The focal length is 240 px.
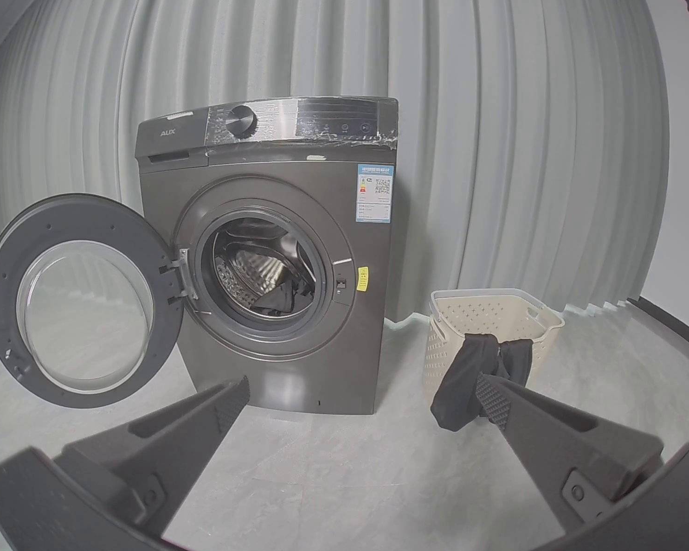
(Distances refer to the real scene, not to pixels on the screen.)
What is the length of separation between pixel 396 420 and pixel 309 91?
1.218m

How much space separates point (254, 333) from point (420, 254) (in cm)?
78.5

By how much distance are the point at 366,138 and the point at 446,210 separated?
723 mm

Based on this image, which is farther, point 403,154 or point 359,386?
point 403,154

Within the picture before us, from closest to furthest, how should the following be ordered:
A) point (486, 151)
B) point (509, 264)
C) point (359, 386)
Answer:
point (359, 386) → point (486, 151) → point (509, 264)

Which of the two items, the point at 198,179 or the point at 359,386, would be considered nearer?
the point at 198,179

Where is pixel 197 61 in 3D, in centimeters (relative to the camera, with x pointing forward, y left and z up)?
(71.8, 66.6, 92.0)

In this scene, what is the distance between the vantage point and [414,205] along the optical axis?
3.058 ft

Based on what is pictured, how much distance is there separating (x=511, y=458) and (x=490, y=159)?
1.122 metres

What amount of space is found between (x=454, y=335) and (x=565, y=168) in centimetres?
108.2

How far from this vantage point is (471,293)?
2.452 feet

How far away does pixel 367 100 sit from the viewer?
37.0 cm

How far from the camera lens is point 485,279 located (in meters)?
1.056

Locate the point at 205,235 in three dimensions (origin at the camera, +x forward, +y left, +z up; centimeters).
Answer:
(49.2, 31.1, 8.5)

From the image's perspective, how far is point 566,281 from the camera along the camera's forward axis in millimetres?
1072

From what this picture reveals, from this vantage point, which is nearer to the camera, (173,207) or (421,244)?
(173,207)

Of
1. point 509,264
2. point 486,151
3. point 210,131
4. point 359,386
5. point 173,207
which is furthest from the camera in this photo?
point 509,264

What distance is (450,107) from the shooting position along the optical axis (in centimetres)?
81.0

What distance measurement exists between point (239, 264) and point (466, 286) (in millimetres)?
1036

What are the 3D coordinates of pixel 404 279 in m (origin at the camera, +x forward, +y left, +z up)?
(1.053, -0.266, -0.019)

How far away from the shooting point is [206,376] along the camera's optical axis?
66.9cm

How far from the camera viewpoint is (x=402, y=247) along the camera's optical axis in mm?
1002

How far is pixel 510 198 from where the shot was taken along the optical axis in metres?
0.958
